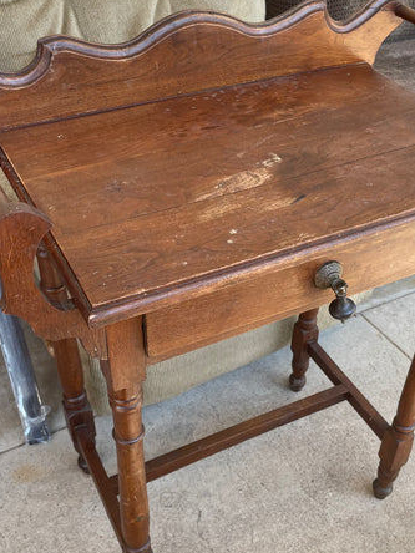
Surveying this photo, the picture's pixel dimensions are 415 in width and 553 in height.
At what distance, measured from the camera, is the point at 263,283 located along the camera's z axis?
90cm

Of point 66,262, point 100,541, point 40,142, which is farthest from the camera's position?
point 100,541

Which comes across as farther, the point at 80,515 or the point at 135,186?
the point at 80,515

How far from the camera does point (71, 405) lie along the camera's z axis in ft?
4.65

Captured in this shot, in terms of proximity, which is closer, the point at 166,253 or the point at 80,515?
the point at 166,253

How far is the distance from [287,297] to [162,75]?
1.53ft

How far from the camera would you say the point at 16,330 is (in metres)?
1.46

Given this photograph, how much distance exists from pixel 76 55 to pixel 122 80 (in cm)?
9

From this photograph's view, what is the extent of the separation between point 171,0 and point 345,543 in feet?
4.13

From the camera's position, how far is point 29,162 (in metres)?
0.99

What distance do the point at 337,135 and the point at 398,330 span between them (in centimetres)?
99

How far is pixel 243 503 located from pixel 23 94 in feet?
3.10

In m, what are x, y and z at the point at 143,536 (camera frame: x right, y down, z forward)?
(-0.11, 0.44, 1.14)

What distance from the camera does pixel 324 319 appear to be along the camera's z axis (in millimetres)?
1771

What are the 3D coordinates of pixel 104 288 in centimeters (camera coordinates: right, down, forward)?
(-12, 1, 78)

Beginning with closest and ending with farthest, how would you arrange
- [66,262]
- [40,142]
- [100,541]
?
1. [66,262]
2. [40,142]
3. [100,541]

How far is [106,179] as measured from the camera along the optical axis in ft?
3.15

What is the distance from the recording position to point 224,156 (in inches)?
40.0

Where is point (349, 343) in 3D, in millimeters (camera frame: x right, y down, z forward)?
(398, 187, 1876)

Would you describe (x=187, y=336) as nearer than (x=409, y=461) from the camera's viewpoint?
Yes

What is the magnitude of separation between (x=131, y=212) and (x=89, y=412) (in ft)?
2.20

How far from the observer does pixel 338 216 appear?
0.90m

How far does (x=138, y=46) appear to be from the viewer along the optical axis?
3.66ft
